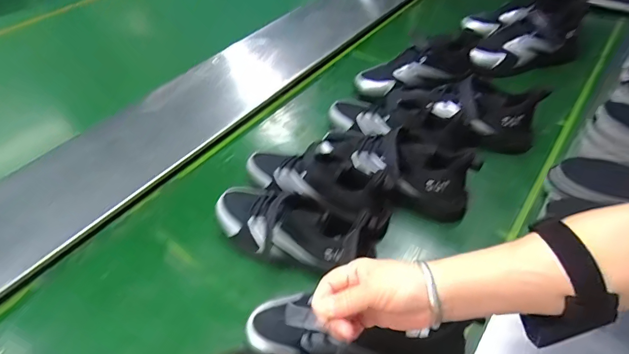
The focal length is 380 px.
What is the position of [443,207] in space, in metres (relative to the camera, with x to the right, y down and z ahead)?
(0.201, 0.047, 0.597)

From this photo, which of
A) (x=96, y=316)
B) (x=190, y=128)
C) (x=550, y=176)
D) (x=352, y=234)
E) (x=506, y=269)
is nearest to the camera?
(x=506, y=269)

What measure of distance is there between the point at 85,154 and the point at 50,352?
31.2 centimetres

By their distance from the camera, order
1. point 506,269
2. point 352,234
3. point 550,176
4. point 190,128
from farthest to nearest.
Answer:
point 190,128
point 550,176
point 352,234
point 506,269

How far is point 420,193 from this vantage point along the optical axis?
59.5 cm

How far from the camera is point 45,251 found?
646 millimetres

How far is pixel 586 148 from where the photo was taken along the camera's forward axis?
0.639m

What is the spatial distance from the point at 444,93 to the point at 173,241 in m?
0.557

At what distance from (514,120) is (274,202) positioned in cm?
45.1

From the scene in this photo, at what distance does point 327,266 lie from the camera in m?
0.526

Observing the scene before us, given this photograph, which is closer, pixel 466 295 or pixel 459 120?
pixel 466 295

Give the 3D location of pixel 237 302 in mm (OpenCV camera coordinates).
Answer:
(-109, 177, 539)

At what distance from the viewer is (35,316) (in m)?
0.540

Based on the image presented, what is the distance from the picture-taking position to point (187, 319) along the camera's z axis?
20.98 inches

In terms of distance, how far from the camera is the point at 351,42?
1.039 meters

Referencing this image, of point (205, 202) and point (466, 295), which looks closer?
point (466, 295)

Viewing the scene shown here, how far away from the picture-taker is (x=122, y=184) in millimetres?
677

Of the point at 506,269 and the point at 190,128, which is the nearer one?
the point at 506,269

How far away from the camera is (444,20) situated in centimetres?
121.0

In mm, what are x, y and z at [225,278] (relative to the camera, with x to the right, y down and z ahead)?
(-132, 150, 566)

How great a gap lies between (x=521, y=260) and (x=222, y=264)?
417 mm

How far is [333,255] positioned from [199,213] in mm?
258

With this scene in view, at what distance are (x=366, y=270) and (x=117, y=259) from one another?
0.442 m
